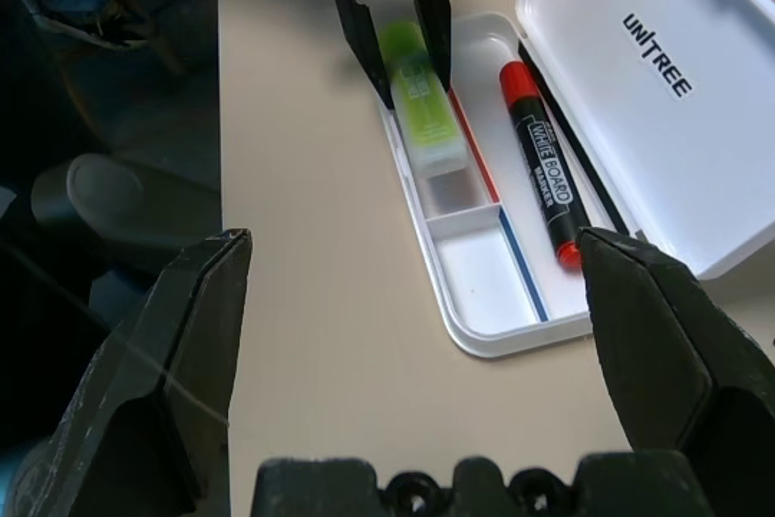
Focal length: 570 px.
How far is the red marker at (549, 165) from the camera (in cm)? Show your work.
Actual span ≈ 1.7 cm
Opposite edges: (529, 172), (565, 161)
Span in pixels = √((565 − 529)² + (172 − 161)²) = 38 px
Distance = focal length × actual span ÷ span in pixels = 570 × 1.7 ÷ 38 = 25.5 cm
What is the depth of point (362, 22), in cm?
28.1
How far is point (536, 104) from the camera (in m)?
0.283
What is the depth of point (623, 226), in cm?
24.5
